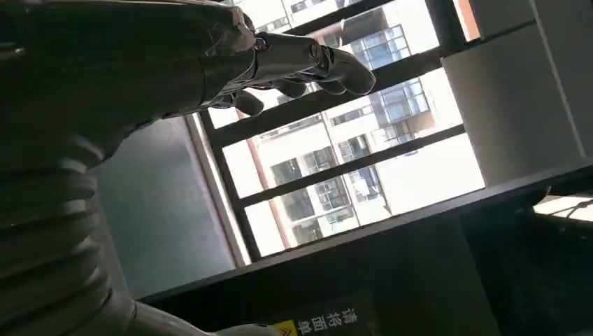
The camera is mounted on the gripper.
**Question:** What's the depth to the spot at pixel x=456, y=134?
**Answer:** 223.9 cm

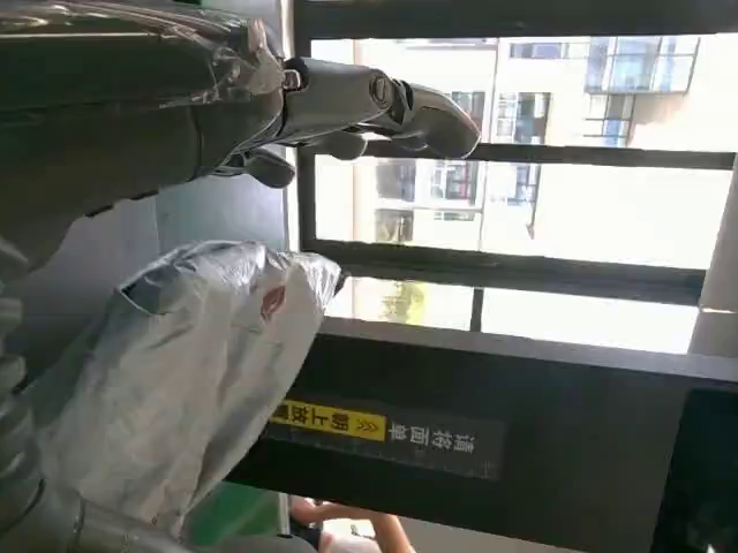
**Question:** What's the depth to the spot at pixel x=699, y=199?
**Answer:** 212.9 cm

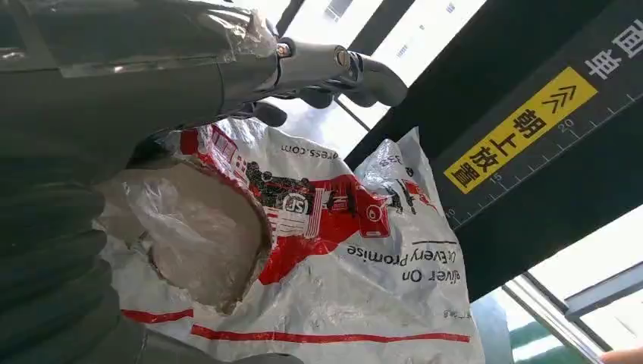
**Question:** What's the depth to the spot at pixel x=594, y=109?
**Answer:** 17.1 cm

